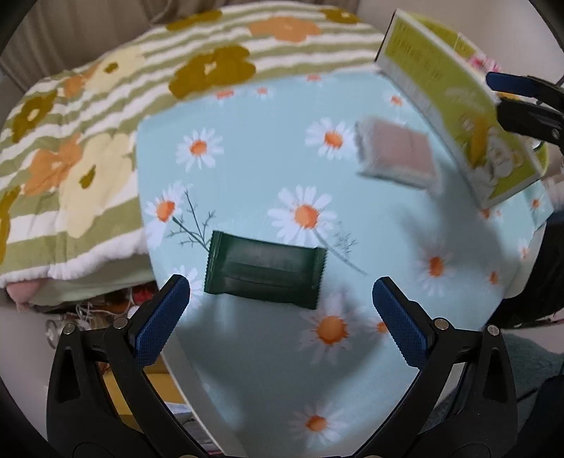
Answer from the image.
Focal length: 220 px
Prompt: Looking at this photo, what's the depth of pixel (192, 278), in centimeters? Number only.
Response: 17.2

Prompt: Can you tell how far the pale pink wrapped snack is from the camera, in centimeters? Number only.
Response: 20.0

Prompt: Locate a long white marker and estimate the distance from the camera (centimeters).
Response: No long white marker in view

Prompt: How far is the dark green snack packet from where the picture was taken, in centimeters? Number only.
Response: 17.6

